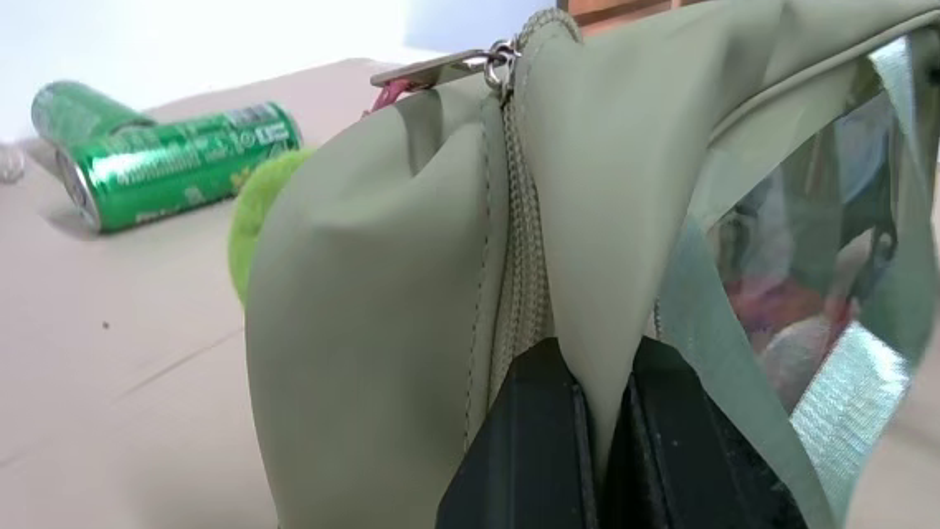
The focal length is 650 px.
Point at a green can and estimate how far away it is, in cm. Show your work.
Location: (137, 176)
Edge pixels: (70, 194), (296, 130)
Apparent size = sqrt((296 - 70)**2 + (194 - 130)**2) = 235 px
Real size ~ 14.4 cm
Depth = focal length * real size / apparent size = 650 * 14.4 / 235 = 39.8 cm
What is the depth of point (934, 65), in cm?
20.4
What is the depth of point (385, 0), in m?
0.850
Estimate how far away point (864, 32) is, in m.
0.160
